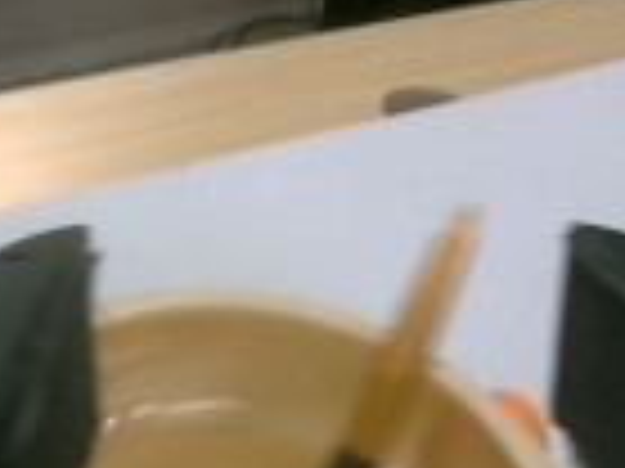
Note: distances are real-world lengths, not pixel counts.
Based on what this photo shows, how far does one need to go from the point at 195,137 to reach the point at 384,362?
26.8cm

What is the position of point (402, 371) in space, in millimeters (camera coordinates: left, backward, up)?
(-13, -144, -20)

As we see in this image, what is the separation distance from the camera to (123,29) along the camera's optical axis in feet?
6.051

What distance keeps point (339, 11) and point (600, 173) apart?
3.702 ft

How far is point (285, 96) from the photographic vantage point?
443 millimetres

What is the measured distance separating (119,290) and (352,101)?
0.641ft

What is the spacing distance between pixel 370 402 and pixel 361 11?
138.1cm

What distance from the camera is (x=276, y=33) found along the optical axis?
1974mm

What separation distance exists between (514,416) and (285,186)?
212mm

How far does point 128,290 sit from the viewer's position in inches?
11.42

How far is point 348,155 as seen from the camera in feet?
1.229

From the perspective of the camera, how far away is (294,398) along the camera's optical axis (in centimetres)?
15.8

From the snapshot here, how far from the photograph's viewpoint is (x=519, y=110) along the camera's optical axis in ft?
1.412

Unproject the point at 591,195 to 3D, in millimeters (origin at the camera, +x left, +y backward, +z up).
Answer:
(-106, -385, 15)

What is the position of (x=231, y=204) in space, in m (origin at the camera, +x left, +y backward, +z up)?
(0.029, -0.335, 0.010)

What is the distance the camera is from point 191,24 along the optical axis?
1924mm

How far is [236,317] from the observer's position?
15.2 centimetres

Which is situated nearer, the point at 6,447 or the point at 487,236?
the point at 6,447

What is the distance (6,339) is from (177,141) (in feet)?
1.063
